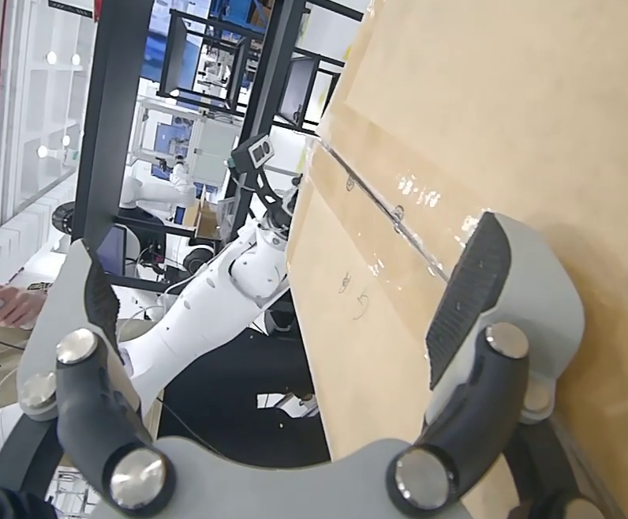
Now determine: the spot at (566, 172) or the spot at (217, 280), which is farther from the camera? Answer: the spot at (217, 280)
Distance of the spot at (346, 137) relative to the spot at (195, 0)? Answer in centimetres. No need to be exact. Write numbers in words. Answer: three hundred fifty-nine centimetres
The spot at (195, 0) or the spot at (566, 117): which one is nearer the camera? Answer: the spot at (566, 117)
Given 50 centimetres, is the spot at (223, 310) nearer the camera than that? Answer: no
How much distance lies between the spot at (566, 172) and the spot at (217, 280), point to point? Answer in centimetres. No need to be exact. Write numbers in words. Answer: fifty-four centimetres
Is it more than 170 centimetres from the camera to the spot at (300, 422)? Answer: no
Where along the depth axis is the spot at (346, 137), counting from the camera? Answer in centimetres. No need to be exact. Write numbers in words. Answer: twenty-six centimetres
